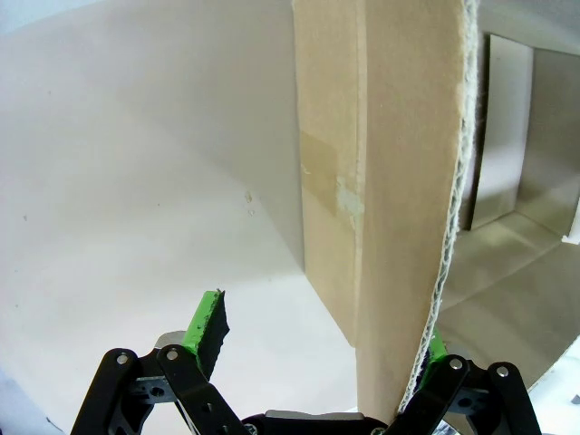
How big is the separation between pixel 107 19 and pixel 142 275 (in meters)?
0.212

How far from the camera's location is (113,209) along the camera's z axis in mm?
236

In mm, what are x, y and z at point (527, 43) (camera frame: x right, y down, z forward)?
(309, -234, 298)

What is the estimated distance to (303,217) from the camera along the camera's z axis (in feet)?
0.975

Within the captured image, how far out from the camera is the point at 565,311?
20.9 centimetres

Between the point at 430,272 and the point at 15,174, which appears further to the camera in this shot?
the point at 15,174

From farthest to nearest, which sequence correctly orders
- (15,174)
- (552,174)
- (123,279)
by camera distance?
(552,174) → (123,279) → (15,174)

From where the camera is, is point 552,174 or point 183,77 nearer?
point 183,77

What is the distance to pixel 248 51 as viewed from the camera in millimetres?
221

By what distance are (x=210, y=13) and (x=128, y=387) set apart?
0.761 feet

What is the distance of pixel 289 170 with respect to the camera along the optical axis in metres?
0.276

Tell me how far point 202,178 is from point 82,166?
0.097m

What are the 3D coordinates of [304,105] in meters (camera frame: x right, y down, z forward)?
(0.010, -0.088, 0.236)

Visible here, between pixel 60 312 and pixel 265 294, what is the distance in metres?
0.210

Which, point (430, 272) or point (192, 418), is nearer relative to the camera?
point (192, 418)

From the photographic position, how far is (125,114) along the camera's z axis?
209 mm

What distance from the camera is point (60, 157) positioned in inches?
7.95

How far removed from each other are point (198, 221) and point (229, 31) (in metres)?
0.154

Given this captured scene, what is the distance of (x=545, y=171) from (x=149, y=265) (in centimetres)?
47.9

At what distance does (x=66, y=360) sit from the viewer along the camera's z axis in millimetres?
274

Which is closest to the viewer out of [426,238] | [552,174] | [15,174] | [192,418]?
[192,418]

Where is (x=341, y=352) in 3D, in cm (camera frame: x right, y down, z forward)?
(6.8, 17.4, 41.6)

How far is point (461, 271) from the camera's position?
0.306 meters
